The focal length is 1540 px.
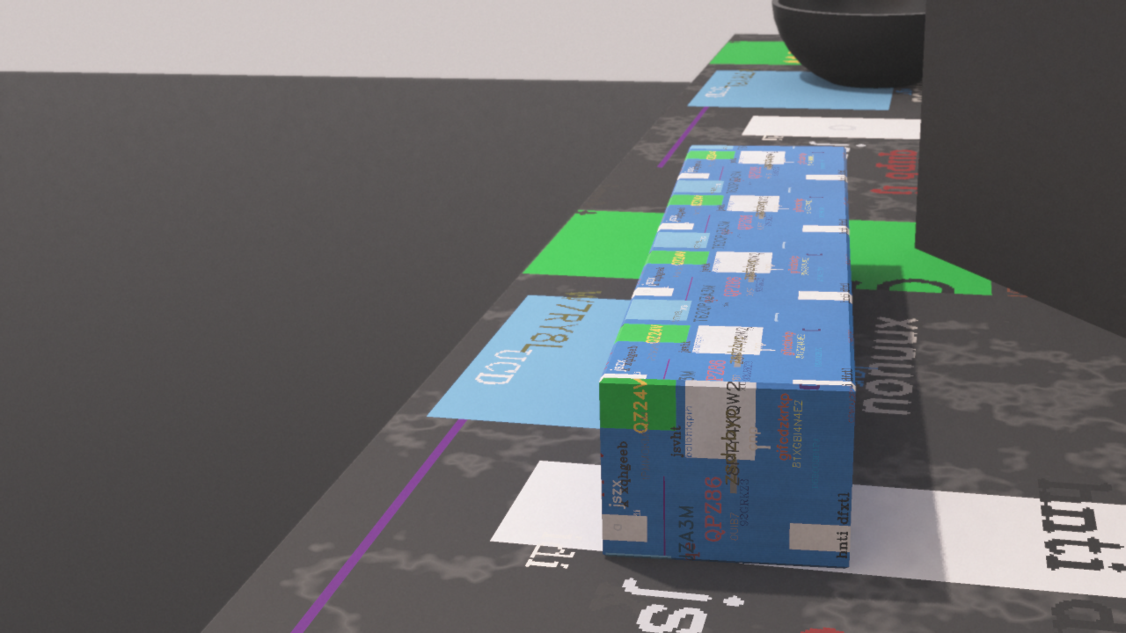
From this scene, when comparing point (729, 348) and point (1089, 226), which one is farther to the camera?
point (1089, 226)

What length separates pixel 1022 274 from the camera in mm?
425

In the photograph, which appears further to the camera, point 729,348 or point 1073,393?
point 1073,393

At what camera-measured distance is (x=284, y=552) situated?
293 mm

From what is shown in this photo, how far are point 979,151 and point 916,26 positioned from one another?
0.26 meters

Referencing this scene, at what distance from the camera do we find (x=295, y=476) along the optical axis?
227.4 centimetres

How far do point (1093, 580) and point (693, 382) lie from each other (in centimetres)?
8.0

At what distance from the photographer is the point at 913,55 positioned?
2.266 ft

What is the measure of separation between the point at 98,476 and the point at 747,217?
6.790ft

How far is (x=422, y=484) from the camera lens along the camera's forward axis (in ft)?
1.05

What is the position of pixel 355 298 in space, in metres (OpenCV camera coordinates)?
(-0.413, -0.036, 3.068)

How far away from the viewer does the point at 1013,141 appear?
1.378ft

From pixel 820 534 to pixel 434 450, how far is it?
0.313 ft

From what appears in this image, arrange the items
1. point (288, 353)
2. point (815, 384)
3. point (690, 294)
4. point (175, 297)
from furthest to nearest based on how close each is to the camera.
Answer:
point (175, 297) > point (288, 353) > point (690, 294) > point (815, 384)

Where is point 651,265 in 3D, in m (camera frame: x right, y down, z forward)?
(0.020, -0.011, 0.340)

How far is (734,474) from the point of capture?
0.28 m

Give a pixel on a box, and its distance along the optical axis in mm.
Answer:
(737, 369), 278 mm

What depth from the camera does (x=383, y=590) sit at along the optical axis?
10.95 inches
